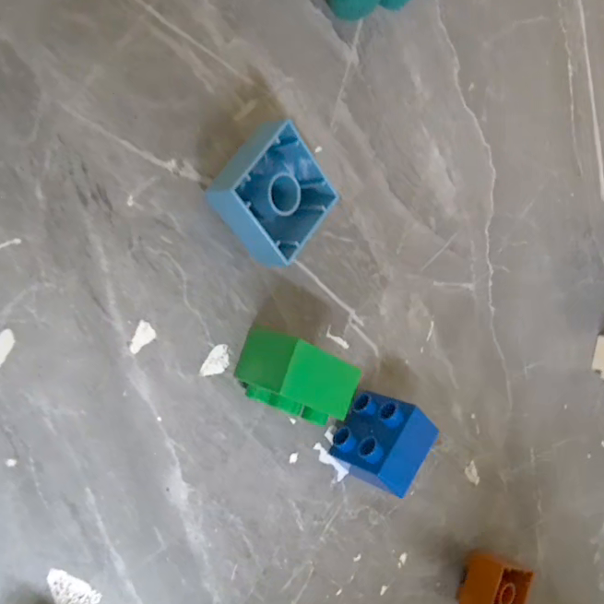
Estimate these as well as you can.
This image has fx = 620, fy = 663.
[INFO] the green brick @ (x=295, y=377) real width: 2.3 cm
[INFO] width of the light blue lego brick @ (x=270, y=193): 3.5 cm
[INFO] real distance the green brick @ (x=295, y=377) to the light blue lego brick @ (x=270, y=193): 5.8 cm
[INFO] max dimension of the green brick @ (x=295, y=377): 4.3 cm
